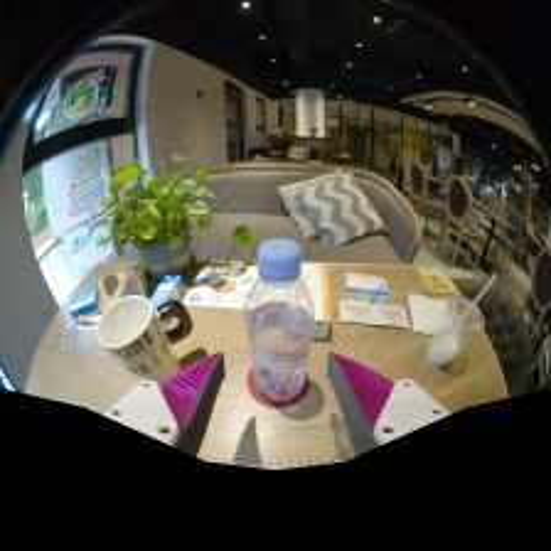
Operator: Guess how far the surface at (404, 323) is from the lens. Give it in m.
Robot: around 0.363 m
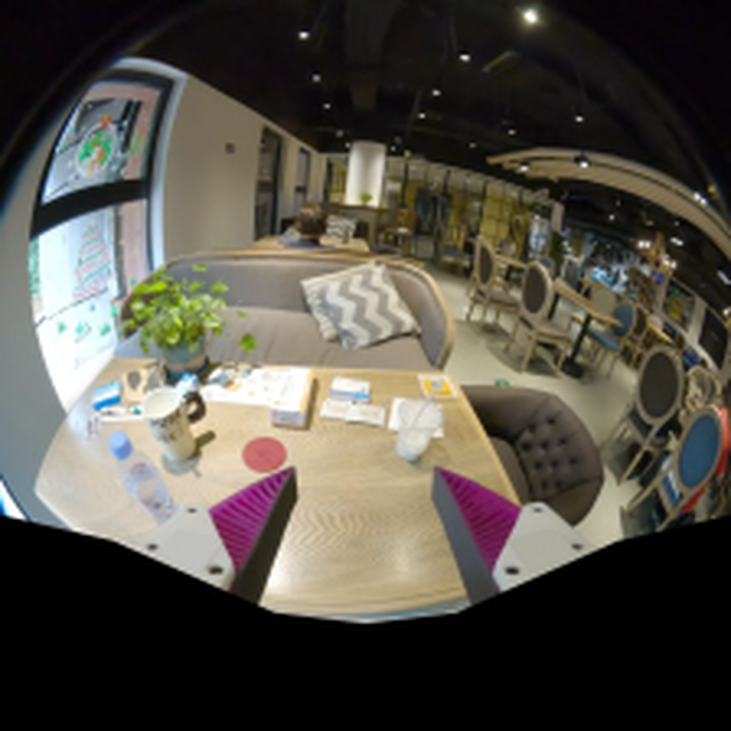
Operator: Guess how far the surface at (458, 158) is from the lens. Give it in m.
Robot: around 4.396 m
